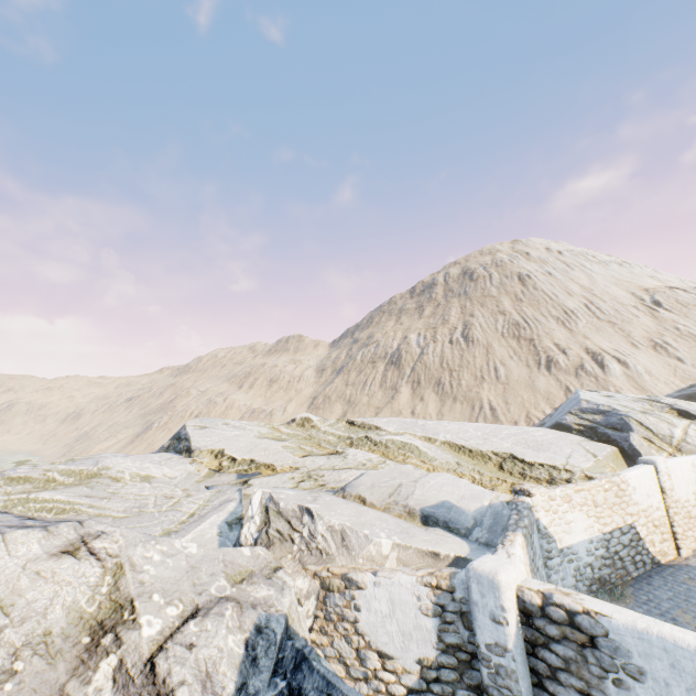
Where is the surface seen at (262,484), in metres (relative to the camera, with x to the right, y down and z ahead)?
(-2.98, 4.78, 12.34)

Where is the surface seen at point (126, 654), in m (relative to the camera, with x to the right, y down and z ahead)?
(-2.81, 3.90, 4.46)

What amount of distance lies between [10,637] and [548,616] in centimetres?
690

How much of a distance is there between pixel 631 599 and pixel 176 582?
1201cm

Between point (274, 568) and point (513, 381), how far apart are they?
50.0 m

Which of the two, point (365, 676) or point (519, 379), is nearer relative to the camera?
point (365, 676)

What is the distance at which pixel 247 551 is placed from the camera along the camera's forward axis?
6.75 meters

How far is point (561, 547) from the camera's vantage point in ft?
33.6

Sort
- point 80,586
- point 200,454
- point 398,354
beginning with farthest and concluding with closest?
point 398,354
point 200,454
point 80,586

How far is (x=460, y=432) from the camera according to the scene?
57.8 ft

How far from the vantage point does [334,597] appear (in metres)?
6.60

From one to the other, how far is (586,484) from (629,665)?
8430mm

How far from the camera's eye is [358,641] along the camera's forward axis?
628 centimetres

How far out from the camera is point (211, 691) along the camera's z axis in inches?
171

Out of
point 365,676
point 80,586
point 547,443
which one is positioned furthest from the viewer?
point 547,443

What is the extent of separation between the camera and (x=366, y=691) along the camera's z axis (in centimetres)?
610

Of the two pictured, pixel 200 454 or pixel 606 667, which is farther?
pixel 200 454

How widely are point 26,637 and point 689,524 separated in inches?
736

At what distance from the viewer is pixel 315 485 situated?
40.8ft

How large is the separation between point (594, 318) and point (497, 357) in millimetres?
17638

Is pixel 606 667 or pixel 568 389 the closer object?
pixel 606 667

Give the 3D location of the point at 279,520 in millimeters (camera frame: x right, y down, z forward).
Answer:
(-1454, 3660, 7456)

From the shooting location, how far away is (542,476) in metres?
14.7
